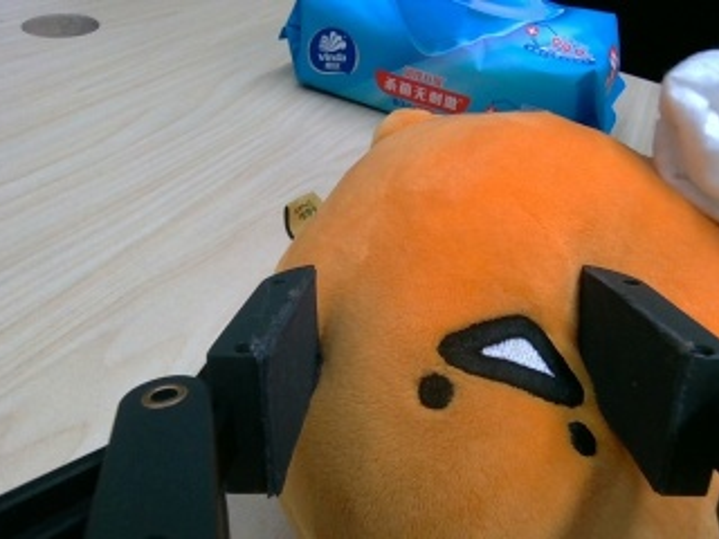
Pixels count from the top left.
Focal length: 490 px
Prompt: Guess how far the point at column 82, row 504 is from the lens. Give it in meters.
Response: 0.064m or so.

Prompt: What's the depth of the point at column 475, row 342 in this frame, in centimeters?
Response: About 8.4cm.

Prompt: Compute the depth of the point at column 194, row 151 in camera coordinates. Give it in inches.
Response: The point at column 194, row 151 sits about 10.8in away.

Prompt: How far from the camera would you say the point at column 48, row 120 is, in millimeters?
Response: The camera is 287mm from the point at column 48, row 120.

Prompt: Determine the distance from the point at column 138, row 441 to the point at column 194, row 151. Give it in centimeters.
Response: Approximately 24.0cm.

